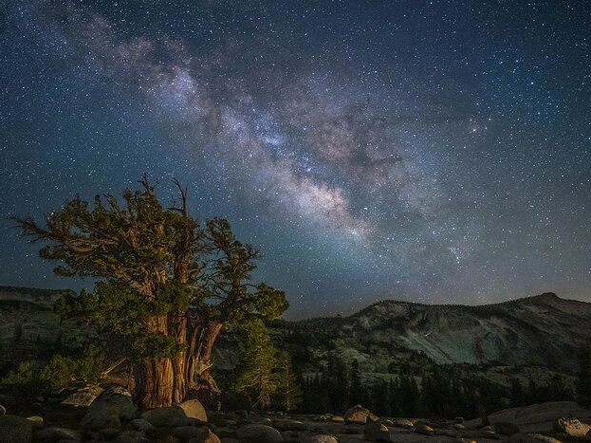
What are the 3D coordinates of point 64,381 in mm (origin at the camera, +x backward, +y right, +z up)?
(-18141, -11480, -8005)

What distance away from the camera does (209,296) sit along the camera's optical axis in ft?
81.8

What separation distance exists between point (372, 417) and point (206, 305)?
18.5 m

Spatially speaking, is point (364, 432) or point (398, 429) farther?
point (398, 429)

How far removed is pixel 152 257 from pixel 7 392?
15.6 m

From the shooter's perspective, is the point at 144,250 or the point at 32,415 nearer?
the point at 32,415

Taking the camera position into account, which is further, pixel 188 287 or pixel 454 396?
pixel 454 396

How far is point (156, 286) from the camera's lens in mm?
22660

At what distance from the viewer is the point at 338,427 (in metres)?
22.8

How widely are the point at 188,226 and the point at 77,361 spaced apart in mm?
9593

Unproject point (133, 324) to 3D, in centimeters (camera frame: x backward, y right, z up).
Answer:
(-2022, -902, -577)

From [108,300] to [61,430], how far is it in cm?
807

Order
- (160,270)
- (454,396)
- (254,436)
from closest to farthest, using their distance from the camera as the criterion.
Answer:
(254,436), (160,270), (454,396)

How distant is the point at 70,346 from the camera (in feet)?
231

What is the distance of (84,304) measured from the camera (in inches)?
765

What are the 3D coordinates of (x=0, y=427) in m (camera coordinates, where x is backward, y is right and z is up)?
(-10.63, -8.60, -6.01)

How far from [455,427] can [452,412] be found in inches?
1951

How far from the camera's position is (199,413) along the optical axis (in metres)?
19.7

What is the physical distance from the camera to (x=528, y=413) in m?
35.4

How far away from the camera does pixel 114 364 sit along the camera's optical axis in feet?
66.7

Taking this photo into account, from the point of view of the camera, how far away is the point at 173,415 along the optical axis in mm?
17291

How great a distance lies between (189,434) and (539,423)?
28.3m

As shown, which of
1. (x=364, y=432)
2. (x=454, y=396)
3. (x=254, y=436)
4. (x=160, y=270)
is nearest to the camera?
(x=254, y=436)
